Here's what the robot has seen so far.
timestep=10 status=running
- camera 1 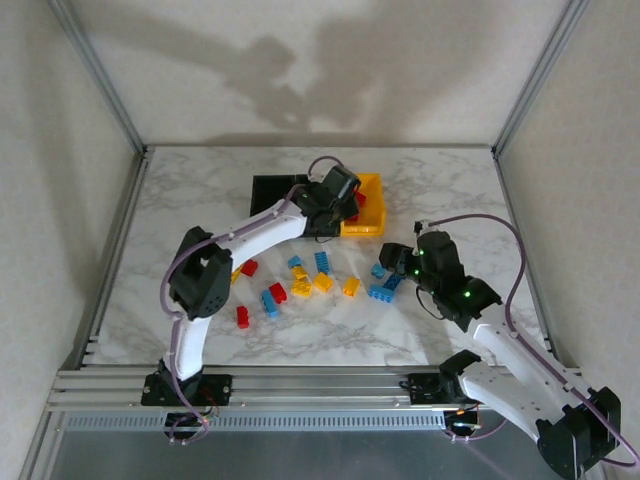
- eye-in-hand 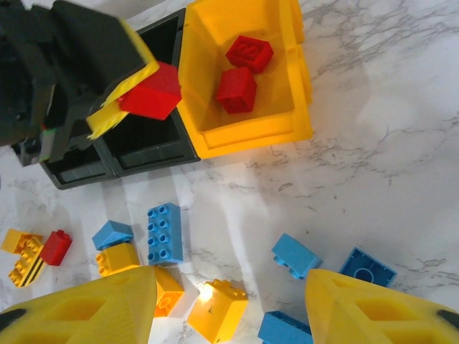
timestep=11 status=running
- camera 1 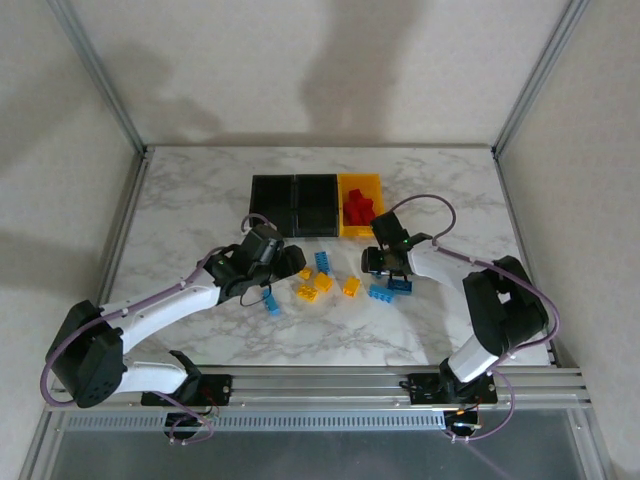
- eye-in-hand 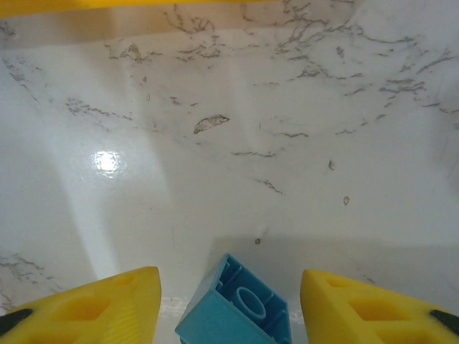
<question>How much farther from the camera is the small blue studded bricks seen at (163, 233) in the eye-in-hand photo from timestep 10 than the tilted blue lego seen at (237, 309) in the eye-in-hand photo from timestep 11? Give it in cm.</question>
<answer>22</answer>
